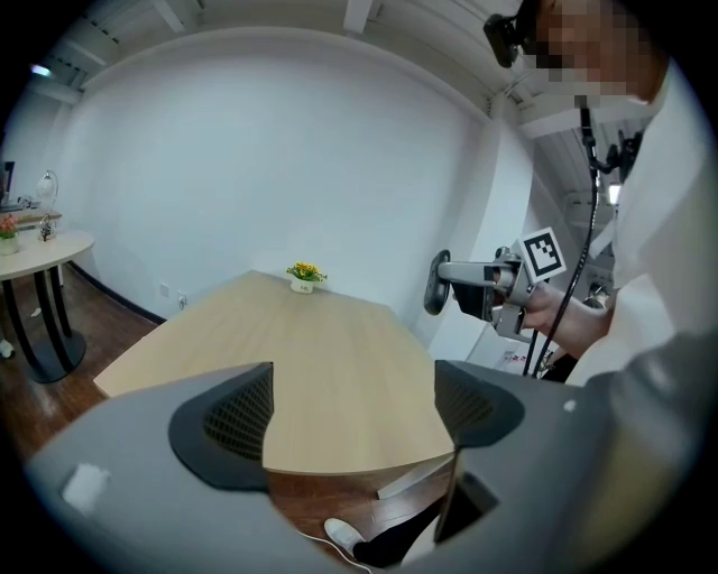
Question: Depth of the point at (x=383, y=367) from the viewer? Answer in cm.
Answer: The z-distance from the camera to the point at (x=383, y=367) is 56 cm.

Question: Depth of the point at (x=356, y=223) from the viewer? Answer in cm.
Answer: The z-distance from the camera to the point at (x=356, y=223) is 108 cm.

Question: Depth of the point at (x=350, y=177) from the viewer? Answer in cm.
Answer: The z-distance from the camera to the point at (x=350, y=177) is 99 cm.

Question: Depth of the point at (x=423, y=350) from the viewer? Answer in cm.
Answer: The z-distance from the camera to the point at (x=423, y=350) is 77 cm.

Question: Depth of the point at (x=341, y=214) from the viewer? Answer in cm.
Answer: The z-distance from the camera to the point at (x=341, y=214) is 105 cm.

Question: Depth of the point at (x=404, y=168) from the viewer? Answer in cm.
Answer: The z-distance from the camera to the point at (x=404, y=168) is 102 cm.

